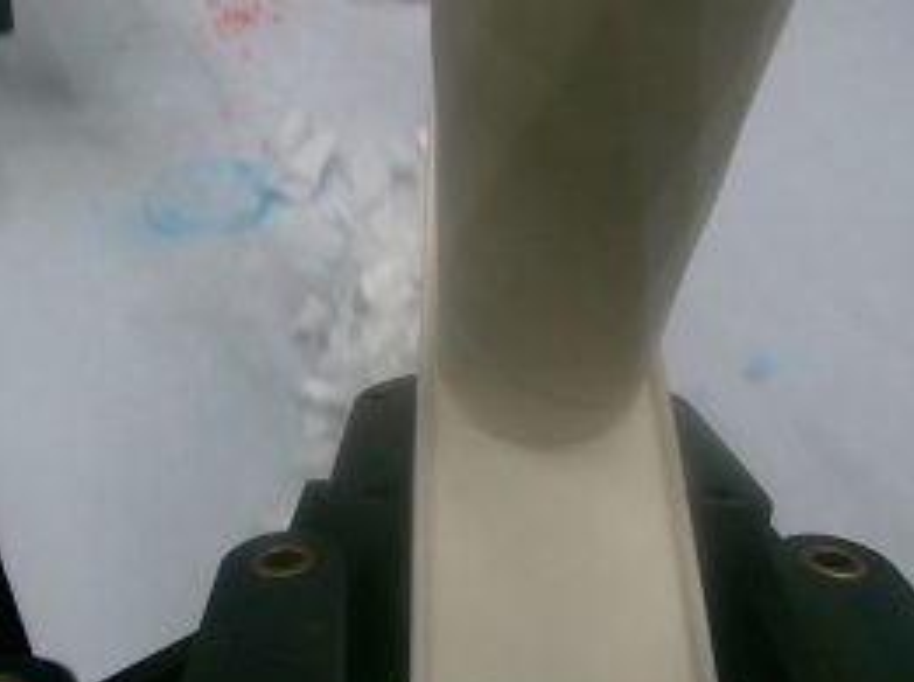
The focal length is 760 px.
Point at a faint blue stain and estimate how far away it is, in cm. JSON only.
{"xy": [211, 197], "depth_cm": 29.0}
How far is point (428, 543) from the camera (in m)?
0.078
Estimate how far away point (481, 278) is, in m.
0.079
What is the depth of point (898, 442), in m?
0.237
